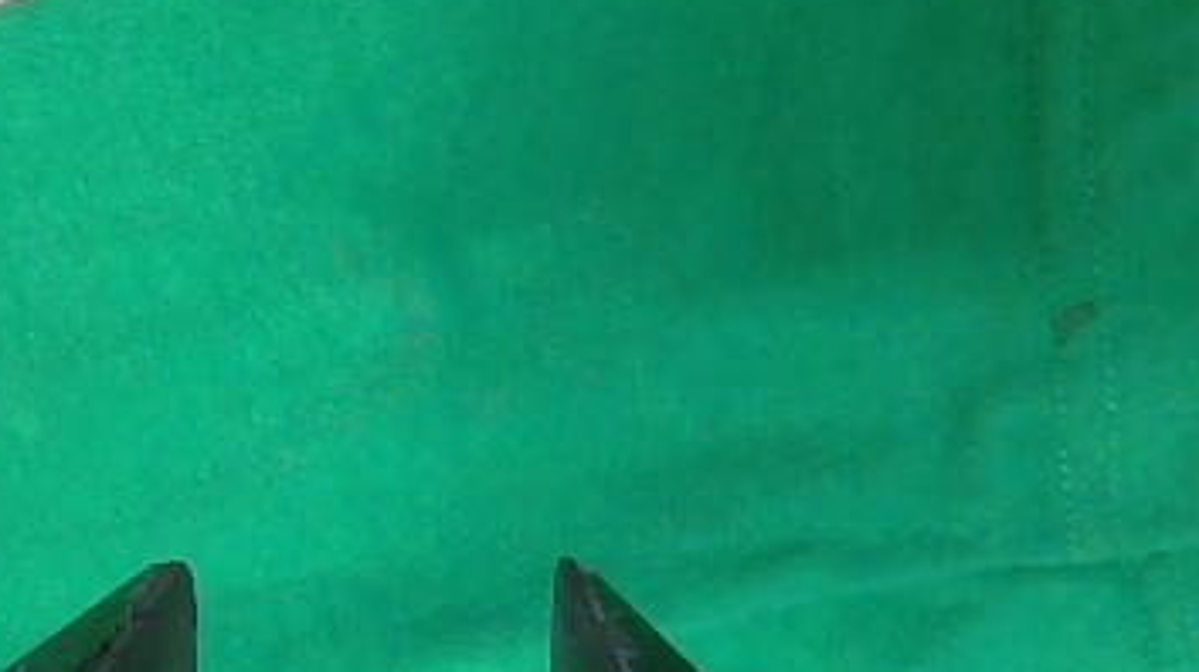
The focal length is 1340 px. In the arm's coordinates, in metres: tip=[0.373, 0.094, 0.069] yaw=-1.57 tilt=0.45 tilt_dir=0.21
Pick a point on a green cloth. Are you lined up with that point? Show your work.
Green cloth: at (677, 178)
Where the gripper would land: (419, 404)
Gap right in the picture ≈ 0.034 m
Gap up in the picture ≈ 0.035 m
Picture right, in the arm's axes = (cos(yaw), sin(yaw)) = (cos(-1.57), sin(-1.57)) = (0.001, -1.000)
Picture up, in the arm's axes = (-sin(yaw), cos(yaw)) = (1.000, 0.001)
Move = gap right * picture right + gap up * picture up = 0.034 * (0.001, -1.000) + 0.035 * (1.000, 0.001) = (0.035, -0.034) m
Goal = tip + move = (0.373, 0.094) + (0.035, -0.034) = (0.408, 0.060) m
Length of the move = sqrt(0.035^2 + (-0.034)^2) = 0.049 m
Lined up (within 0.02 m)? 0.049 >= 0.02, so no
